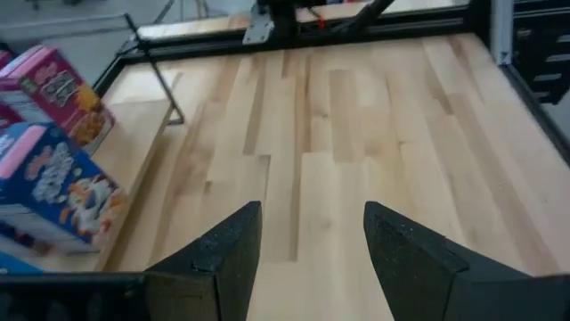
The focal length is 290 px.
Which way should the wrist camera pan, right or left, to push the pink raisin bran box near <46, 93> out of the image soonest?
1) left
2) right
2
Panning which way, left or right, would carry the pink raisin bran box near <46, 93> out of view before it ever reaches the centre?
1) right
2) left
1
